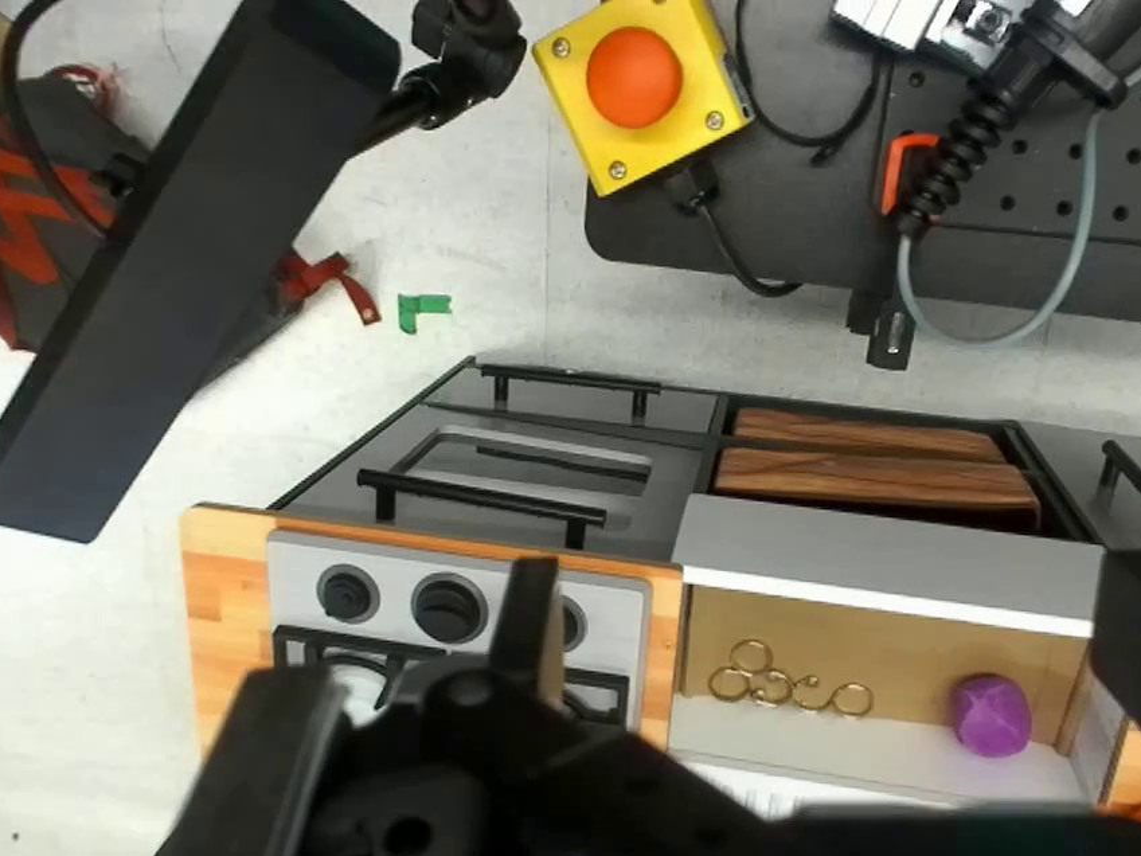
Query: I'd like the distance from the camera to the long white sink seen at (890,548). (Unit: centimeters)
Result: It's roughly 79.8 cm from the lens.
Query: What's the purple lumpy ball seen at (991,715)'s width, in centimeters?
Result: Looks like 6.2 cm.
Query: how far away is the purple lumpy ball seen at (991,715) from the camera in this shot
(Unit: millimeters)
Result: It's roughly 787 mm from the lens.
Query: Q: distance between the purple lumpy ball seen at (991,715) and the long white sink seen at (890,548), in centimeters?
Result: I'd say 15.4 cm.
